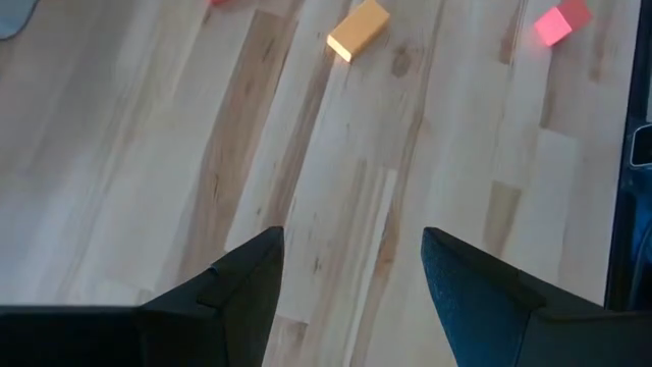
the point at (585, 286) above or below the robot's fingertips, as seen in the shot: below
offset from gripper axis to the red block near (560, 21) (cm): right: 21.9 / up: 9.8
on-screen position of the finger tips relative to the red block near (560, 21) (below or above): below
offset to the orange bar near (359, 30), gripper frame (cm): right: 1.8 / up: 8.8 / forward: 24.6
